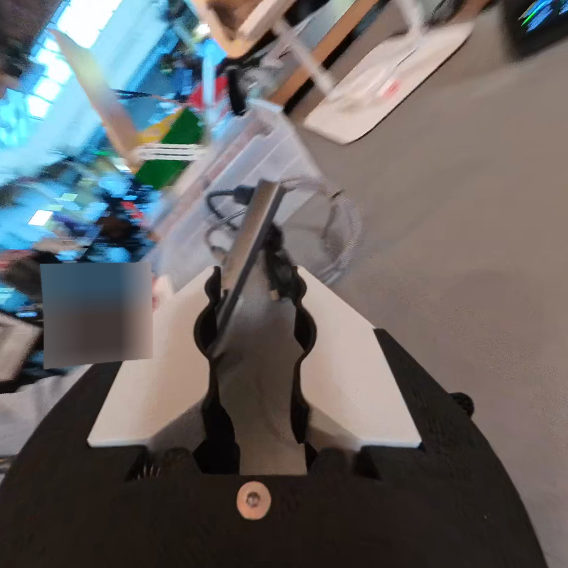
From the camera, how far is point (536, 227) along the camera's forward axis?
0.610 ft

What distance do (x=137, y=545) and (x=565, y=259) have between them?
214mm

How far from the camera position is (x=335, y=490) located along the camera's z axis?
0.051 metres

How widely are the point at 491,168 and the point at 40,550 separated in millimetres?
292

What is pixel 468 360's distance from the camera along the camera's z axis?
0.546 ft

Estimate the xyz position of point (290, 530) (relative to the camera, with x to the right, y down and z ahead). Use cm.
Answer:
(0.1, 3.9, 4.5)

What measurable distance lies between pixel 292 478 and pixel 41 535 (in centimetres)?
4.3

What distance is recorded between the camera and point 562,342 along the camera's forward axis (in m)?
0.147

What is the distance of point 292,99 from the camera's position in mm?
675

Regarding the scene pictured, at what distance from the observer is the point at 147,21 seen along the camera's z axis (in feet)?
15.327

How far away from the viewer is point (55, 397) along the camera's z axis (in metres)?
0.358

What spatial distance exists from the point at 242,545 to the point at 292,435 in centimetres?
17.6

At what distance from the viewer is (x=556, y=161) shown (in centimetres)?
20.4

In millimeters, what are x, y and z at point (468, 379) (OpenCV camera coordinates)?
(93, 50, 160)

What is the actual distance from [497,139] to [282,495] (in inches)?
11.40

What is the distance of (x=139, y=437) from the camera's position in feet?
0.196

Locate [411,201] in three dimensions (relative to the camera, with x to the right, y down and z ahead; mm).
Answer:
(104, -68, 265)
